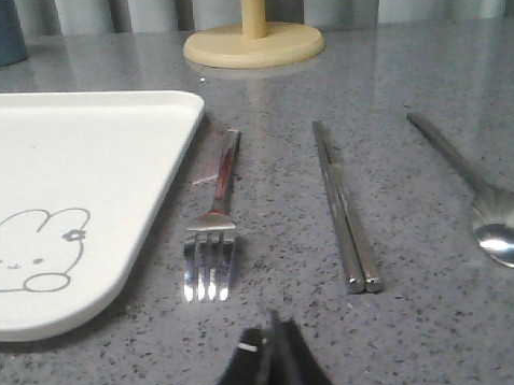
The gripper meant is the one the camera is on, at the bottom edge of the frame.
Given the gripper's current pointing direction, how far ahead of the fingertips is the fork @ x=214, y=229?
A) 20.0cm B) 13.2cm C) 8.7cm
B) 13.2cm
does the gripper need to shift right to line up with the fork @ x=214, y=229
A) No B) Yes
A) No
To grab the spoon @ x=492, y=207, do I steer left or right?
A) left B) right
B) right
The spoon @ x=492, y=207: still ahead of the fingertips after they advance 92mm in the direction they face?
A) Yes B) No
A) Yes
